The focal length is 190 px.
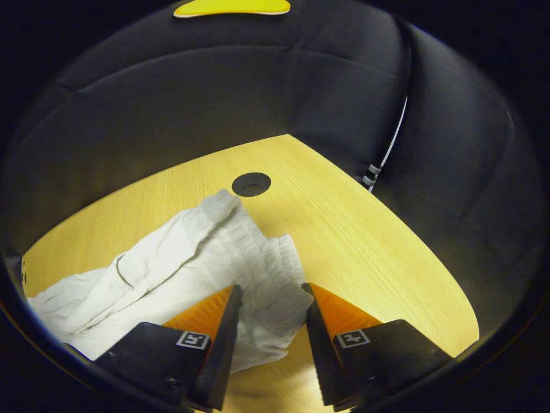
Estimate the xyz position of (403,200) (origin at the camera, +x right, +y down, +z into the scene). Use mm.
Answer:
(344, -21, 404)

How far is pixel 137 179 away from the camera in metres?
0.28

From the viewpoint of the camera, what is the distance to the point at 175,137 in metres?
0.26

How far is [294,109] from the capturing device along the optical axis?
319 millimetres

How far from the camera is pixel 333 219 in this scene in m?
0.20

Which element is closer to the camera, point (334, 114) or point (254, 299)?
point (254, 299)

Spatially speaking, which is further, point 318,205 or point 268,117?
point 268,117

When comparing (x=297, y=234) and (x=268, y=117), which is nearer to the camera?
(x=297, y=234)

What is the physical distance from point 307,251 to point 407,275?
114 mm

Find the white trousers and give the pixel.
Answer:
(160, 275)

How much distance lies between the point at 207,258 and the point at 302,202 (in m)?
0.14

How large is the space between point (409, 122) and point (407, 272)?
0.38 meters

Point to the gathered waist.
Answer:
[269,269]

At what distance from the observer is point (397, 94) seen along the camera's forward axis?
0.910 ft

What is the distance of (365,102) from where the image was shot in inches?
12.03

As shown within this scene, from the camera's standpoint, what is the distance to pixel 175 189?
0.26 meters

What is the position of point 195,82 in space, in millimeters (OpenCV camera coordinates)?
(-112, -204, 189)

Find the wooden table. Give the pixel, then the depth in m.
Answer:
(361, 229), 0.190 m

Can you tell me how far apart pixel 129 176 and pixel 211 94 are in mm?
227

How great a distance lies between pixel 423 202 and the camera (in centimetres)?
35.5
